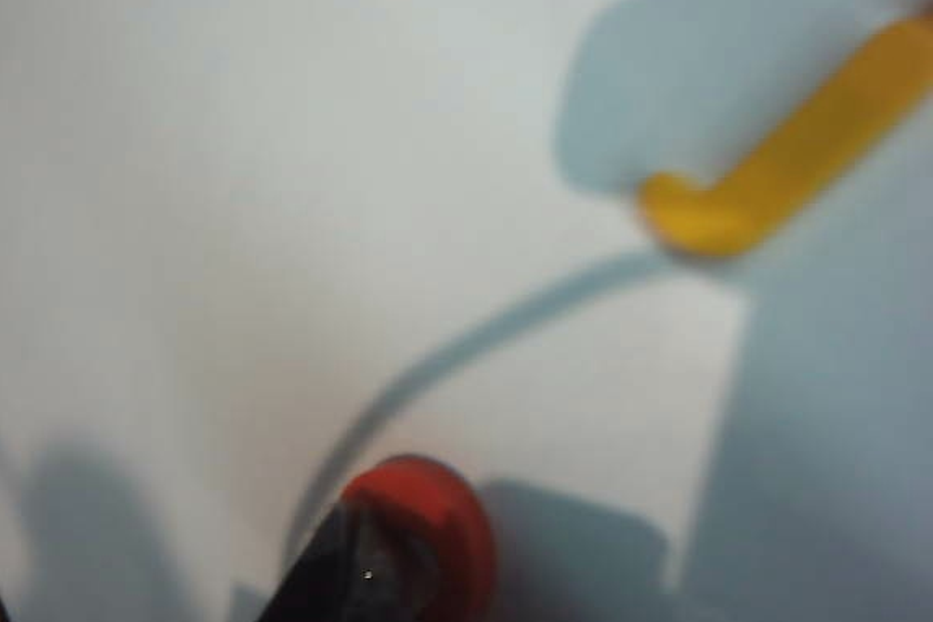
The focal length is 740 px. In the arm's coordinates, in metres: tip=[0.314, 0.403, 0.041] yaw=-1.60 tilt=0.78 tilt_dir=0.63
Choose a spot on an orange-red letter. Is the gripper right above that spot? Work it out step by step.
Orange-red letter: at (437, 526)
Where the gripper would land: (362, 523)
Offset right in the picture ≈ 0.012 m
Offset up in the picture ≈ 0.002 m
Picture right, in the arm's axes = (cos(yaw), sin(yaw)) = (cos(-1.60), sin(-1.60)) = (-0.029, -1.000)
Picture up, in the arm's axes = (-sin(yaw), cos(yaw)) = (1.000, -0.029)
Move = offset right · picture right + offset up · picture up = 0.012 · (-0.029, -1.000) + 0.002 · (1.000, -0.029) = (0.002, -0.012) m
Target = tip + move = (0.314, 0.403) + (0.002, -0.012) = (0.316, 0.391) m
Distance to move = √(0.002² + (-0.012)²) = 0.012 m
Lined up (within 0.02 m)? 0.012 < 0.02, so yes
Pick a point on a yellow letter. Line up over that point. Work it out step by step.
Yellow letter: at (795, 163)
Where the gripper would land: (362, 523)
Offset right in the picture ≈ 0.052 m
Offset up in the picture ≈ 0.045 m
Picture right, in the arm's axes = (cos(yaw), sin(yaw)) = (cos(-1.60), sin(-1.60)) = (-0.029, -1.000)
Picture up, in the arm's axes = (-sin(yaw), cos(yaw)) = (1.000, -0.029)
Move = offset right · picture right + offset up · picture up = 0.052 · (-0.029, -1.000) + 0.045 · (1.000, -0.029) = (0.043, -0.053) m
Target = tip + move = (0.314, 0.403) + (0.043, -0.053) = (0.357, 0.350) m
Distance to move = √(0.043² + (-0.053)²) = 0.068 m
Lined up already (within 0.02 m)? 0.068 ≥ 0.02, so no
